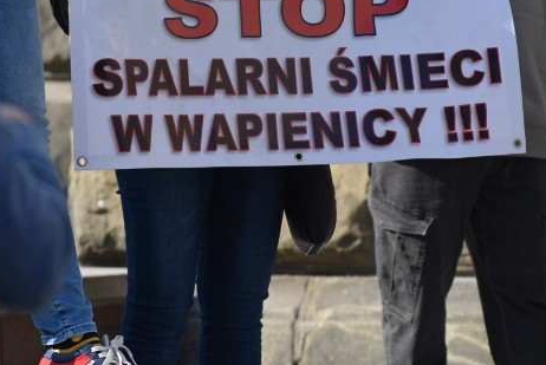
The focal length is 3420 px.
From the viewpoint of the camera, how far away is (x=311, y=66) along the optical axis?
7974mm

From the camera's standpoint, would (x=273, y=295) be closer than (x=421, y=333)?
No

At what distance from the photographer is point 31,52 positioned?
7.88 metres

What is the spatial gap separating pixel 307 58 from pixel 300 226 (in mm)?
445

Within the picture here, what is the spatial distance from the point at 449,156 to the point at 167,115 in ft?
2.49

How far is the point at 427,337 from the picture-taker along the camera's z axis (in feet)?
29.2

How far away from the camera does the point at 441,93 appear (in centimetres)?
810

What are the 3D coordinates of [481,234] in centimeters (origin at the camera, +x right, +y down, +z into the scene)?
(55, 14, 906)

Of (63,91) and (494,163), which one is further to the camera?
(63,91)

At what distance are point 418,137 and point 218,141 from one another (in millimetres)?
633

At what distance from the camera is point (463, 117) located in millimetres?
8134

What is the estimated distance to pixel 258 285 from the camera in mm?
7539

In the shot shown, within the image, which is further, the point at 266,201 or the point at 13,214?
the point at 266,201

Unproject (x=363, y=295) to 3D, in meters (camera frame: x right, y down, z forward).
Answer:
(0.31, 0.38, 11.53)

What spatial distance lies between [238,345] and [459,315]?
12.4 feet

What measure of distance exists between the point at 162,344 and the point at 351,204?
14.0ft

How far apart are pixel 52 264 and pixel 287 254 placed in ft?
26.8

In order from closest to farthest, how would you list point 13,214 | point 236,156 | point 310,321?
1. point 13,214
2. point 236,156
3. point 310,321

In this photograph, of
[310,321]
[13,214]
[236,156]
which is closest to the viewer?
[13,214]

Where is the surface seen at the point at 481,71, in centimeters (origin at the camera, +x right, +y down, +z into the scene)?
(50, -27, 817)

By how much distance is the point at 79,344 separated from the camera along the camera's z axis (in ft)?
24.8

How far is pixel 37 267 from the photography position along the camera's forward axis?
3.70 m

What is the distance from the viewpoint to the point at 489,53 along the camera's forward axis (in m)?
8.19
